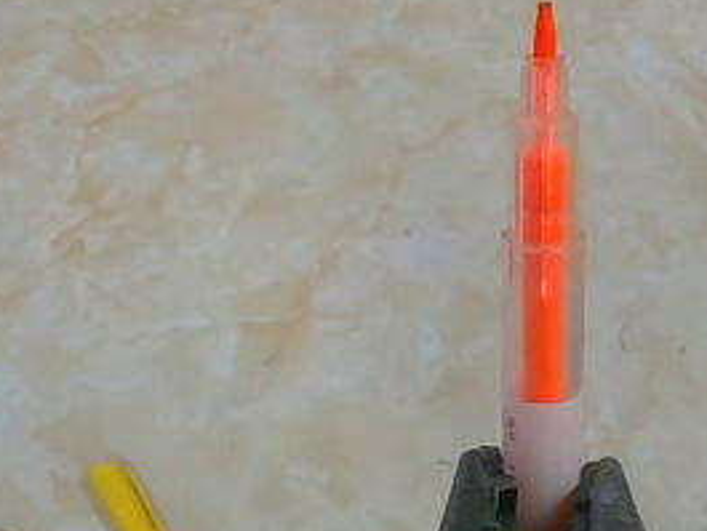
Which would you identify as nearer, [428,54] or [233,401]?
[233,401]

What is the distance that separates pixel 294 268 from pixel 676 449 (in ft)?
0.597

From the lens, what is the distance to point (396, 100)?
51.6cm

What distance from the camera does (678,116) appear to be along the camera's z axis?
528 millimetres

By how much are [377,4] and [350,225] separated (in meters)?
0.136

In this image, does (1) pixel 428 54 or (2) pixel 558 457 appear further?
(1) pixel 428 54

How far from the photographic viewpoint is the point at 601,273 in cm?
47.3

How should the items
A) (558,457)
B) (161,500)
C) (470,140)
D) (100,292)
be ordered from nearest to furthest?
(558,457) → (161,500) → (100,292) → (470,140)

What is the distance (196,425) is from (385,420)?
0.074m

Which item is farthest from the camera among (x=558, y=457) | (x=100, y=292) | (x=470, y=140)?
(x=470, y=140)

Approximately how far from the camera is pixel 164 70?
512 millimetres

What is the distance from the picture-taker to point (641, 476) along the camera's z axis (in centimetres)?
42.2

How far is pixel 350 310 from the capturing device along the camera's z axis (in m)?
0.453

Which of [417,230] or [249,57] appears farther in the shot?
[249,57]

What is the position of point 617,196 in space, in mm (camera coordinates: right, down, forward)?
(128, -34, 497)

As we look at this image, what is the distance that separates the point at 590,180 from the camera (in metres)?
0.501

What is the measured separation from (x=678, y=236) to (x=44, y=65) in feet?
0.989

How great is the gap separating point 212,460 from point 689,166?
27.3 centimetres

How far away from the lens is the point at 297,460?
417 mm

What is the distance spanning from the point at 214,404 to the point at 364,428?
5.9 cm

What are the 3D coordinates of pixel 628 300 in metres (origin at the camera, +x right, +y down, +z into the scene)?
(0.126, 0.015, 0.467)

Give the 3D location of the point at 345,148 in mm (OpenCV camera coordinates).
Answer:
(-2, -54, 497)

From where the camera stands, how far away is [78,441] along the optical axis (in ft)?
1.362
